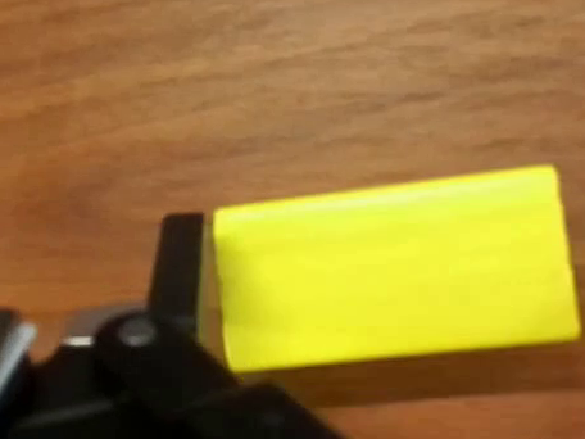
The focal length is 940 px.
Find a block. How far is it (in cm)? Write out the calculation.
Location: (398, 274)
Edge pixels: (384, 188), (403, 354)
Size in pixels = sqrt((403 - 384)^2 + (354 - 188)^2) = 167 px
True size: about 3.0 cm
Depth = focal length * true size / size in pixels = 940 * 3.0 / 167 = 16.9 cm
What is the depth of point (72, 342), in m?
0.119
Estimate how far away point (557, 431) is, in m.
0.184
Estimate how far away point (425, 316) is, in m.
0.166
